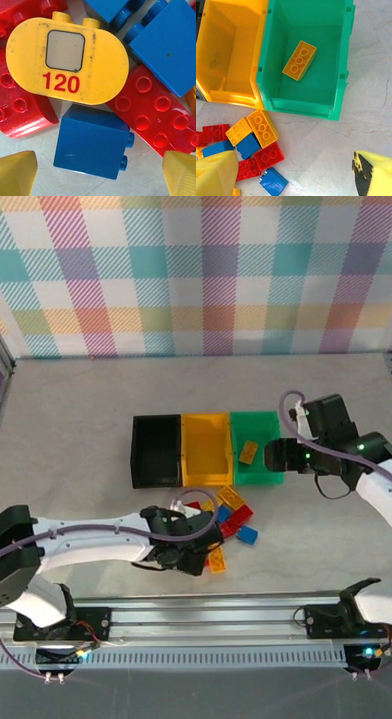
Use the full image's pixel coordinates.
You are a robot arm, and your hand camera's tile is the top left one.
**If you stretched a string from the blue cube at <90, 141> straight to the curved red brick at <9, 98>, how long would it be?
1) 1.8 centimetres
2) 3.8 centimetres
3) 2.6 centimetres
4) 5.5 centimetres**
4) 5.5 centimetres

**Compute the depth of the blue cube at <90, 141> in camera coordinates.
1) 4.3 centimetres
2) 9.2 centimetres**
2) 9.2 centimetres

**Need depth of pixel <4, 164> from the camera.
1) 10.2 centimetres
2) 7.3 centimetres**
2) 7.3 centimetres

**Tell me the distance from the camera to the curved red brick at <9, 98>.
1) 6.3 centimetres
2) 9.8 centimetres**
2) 9.8 centimetres

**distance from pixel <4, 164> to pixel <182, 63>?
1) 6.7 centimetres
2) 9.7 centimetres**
2) 9.7 centimetres

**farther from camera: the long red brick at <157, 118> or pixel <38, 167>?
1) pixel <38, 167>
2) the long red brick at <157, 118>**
1) pixel <38, 167>

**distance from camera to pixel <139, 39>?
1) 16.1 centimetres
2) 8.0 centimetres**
2) 8.0 centimetres

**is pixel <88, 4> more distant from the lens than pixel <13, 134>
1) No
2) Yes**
1) No

